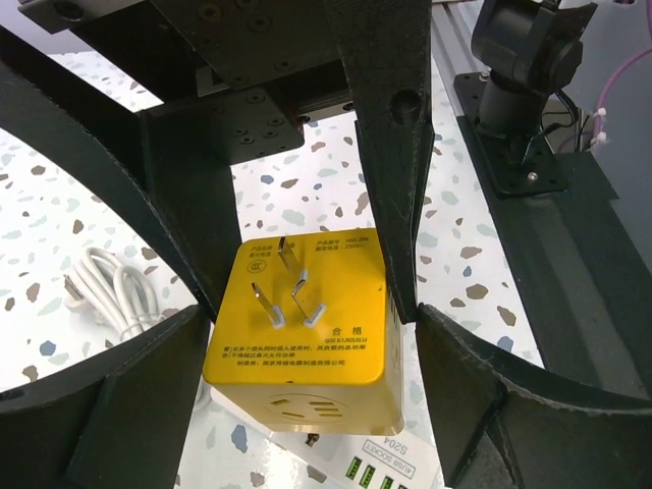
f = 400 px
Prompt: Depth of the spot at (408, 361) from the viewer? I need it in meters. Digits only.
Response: 0.312

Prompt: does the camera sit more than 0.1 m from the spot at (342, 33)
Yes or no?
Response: no

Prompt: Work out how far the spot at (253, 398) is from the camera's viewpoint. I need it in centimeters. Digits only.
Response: 13.2

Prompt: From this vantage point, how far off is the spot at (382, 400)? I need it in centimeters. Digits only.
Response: 12.5

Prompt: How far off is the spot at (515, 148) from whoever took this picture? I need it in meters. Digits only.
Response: 0.410

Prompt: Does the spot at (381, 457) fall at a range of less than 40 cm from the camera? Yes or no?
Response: yes

